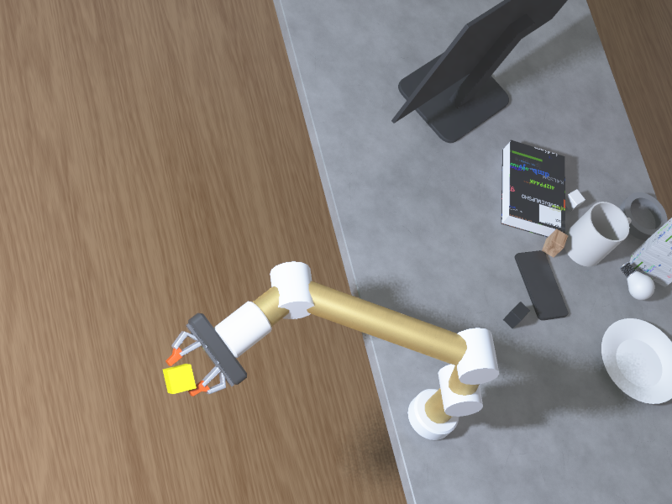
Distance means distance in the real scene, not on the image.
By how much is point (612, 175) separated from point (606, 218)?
0.185 metres

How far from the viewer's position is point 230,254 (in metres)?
4.019

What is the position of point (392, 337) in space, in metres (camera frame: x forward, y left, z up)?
(2.915, -0.096, -0.145)

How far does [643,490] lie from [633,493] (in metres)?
0.023

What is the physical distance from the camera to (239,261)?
4.019 m

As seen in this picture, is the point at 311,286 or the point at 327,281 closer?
the point at 311,286

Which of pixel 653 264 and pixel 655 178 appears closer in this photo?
pixel 653 264

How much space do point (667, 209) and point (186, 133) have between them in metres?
1.363

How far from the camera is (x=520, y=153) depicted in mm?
3522

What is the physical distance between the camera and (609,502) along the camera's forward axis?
3.236m

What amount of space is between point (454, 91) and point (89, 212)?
3.001ft

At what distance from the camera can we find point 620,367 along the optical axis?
11.146ft

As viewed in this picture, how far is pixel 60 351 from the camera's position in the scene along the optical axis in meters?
3.724

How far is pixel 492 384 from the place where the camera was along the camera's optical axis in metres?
3.261

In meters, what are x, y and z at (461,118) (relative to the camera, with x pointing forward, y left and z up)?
(3.539, -0.259, 0.274)

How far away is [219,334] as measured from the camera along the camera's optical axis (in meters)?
2.870

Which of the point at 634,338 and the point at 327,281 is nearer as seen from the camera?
the point at 634,338
